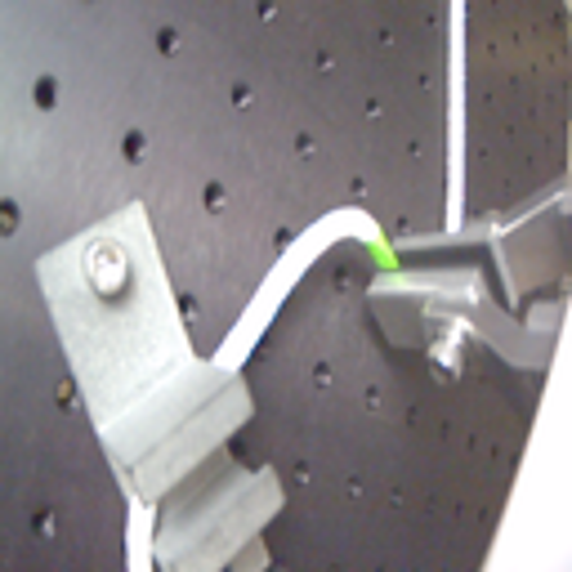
### In the actual world, the fixture @ <158, 382> is how far from point <29, 131>, in millimeters?
57 mm.

